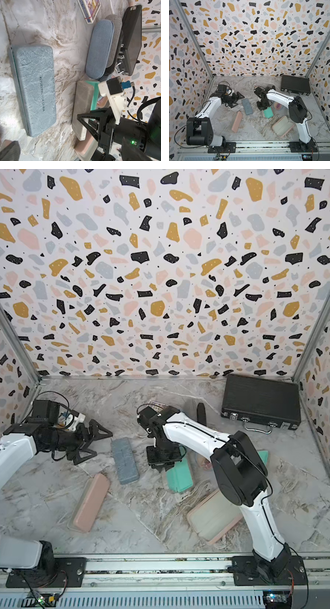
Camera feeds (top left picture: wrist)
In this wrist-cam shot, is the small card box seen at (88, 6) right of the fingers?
Yes
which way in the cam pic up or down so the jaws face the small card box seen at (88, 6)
Up
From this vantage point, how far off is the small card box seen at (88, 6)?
24.9 centimetres
